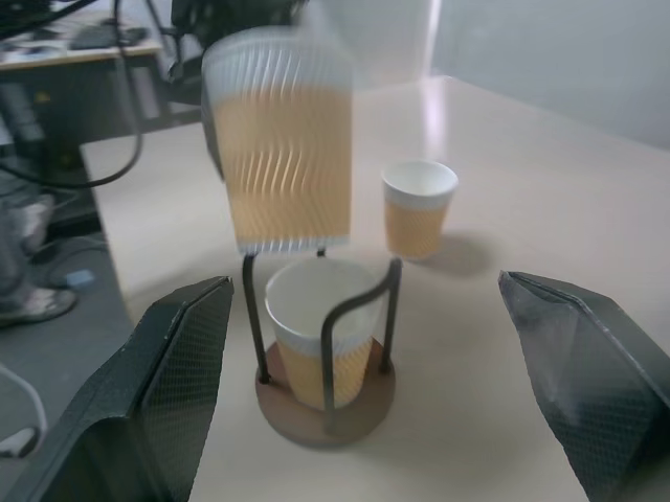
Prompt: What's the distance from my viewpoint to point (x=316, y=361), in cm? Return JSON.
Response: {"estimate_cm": 24.0}

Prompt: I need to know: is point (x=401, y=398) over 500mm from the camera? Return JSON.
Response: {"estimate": false}

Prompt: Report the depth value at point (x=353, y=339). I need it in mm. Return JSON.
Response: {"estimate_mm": 229}

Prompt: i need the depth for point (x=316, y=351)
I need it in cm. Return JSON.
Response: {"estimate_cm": 23.3}

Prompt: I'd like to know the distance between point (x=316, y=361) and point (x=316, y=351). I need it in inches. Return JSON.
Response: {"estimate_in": 0.4}

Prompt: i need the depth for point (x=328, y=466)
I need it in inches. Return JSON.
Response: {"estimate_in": 10.4}

